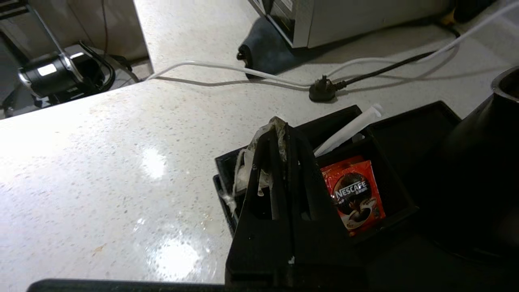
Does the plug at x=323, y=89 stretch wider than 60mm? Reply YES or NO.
NO

